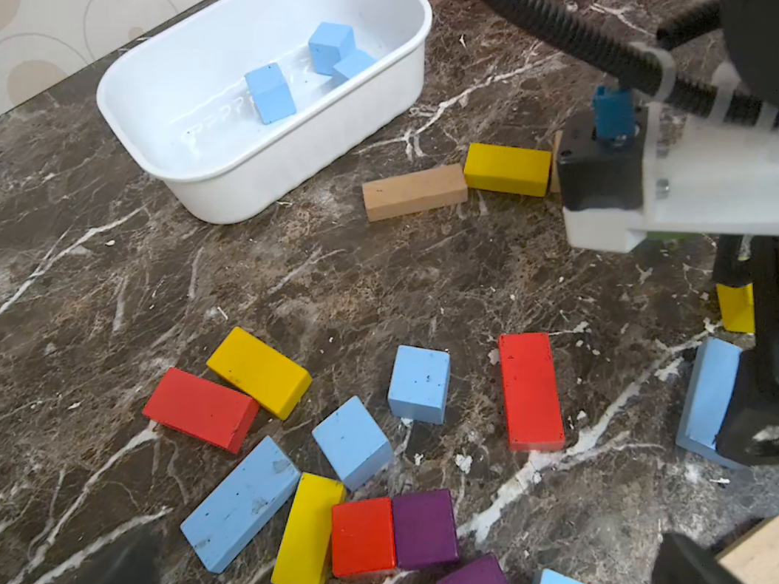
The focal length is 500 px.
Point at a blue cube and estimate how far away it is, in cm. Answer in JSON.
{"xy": [423, 365], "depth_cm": 27.4}
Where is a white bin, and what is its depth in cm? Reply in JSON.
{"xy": [172, 94], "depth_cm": 42.2}
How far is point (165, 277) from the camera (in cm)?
35.9
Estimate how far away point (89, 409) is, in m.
0.313
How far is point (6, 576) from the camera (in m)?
0.268
